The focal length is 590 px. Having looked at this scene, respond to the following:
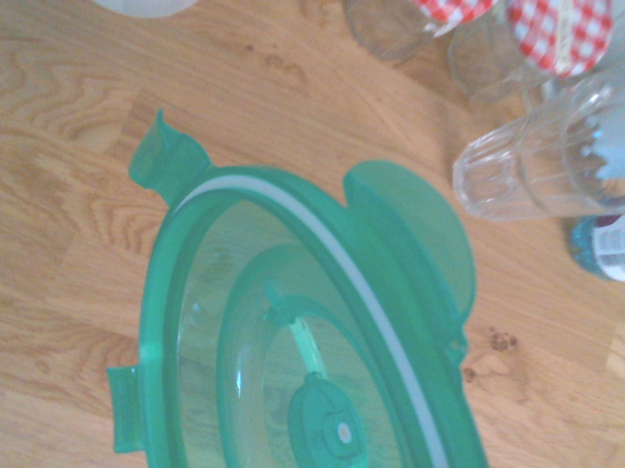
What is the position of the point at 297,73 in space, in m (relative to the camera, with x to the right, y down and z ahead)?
(-0.012, -0.112, 0.428)

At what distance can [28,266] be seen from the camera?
0.371m

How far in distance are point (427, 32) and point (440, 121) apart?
7.5 cm

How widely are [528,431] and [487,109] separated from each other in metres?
0.263

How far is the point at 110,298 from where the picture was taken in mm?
385

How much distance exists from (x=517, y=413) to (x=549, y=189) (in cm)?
19.9

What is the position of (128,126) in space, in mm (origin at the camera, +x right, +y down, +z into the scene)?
(-122, -67, 391)

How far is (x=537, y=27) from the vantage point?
1.273 feet

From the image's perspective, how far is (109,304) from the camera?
38.5 cm

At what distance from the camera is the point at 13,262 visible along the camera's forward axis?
0.368 m

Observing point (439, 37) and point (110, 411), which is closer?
point (110, 411)

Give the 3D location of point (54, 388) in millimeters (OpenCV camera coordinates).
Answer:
(-161, 100, 371)

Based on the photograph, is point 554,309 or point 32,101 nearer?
point 32,101

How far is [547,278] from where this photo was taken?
1.631 feet

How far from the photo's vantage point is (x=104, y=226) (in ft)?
1.267

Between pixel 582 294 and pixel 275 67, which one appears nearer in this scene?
pixel 275 67

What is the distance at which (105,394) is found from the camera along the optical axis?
382 mm

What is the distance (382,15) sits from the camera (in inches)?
16.68

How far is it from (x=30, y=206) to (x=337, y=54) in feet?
0.769

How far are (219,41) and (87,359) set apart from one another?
0.750 ft

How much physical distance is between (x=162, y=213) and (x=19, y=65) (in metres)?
0.125
